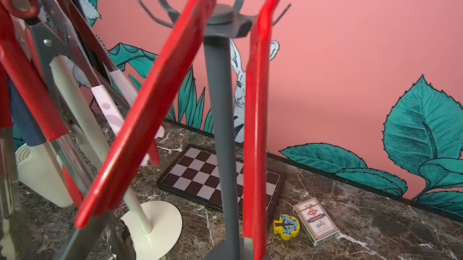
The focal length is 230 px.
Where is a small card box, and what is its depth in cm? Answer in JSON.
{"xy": [321, 229], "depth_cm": 48.0}
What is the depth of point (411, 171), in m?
0.557
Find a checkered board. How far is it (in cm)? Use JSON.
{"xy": [189, 178], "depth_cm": 55.0}
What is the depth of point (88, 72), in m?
0.232
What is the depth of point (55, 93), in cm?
22.6
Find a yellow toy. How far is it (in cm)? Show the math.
Position in the image: (285, 226)
Opposite edges: (273, 223), (299, 231)
Span in pixels = sqrt((299 - 273)**2 + (231 - 223)**2) = 27 px
Physical span ~ 5.6 cm
Depth = focal length * physical span / span in pixels = 230 * 5.6 / 27 = 47.7 cm
